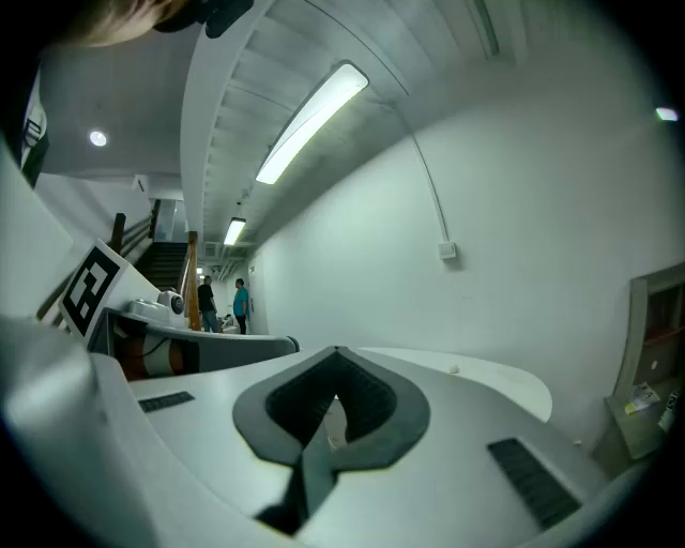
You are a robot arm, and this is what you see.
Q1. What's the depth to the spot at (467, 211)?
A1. 724 mm

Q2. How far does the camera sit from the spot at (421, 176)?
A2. 898 mm

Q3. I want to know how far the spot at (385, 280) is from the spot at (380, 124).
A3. 1323 mm

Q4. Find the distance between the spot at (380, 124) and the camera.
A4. 1090 mm

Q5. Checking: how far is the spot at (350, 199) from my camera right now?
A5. 1343 mm

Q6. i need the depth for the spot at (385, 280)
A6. 1115 mm

